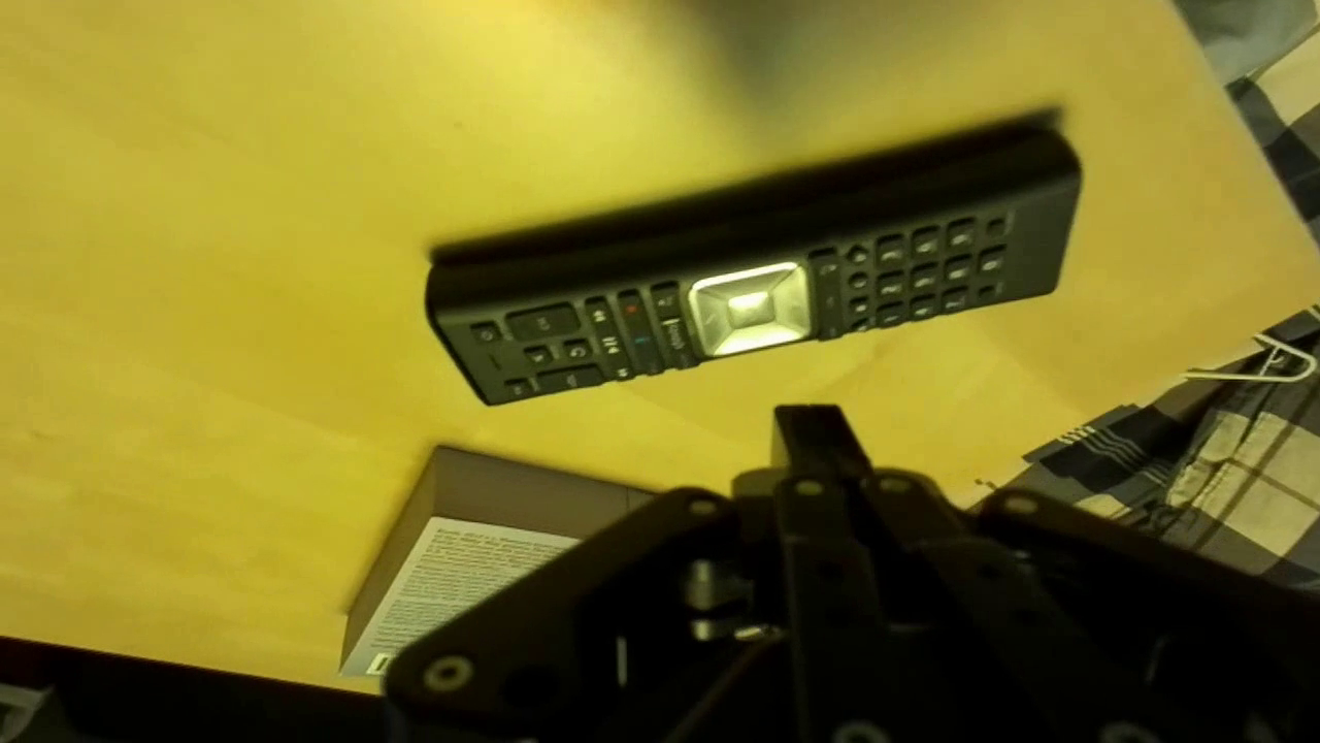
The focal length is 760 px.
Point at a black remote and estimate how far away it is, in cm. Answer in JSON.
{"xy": [914, 235], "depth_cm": 21.0}
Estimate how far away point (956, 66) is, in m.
0.201
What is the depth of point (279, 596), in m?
0.400
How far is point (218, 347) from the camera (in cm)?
25.9
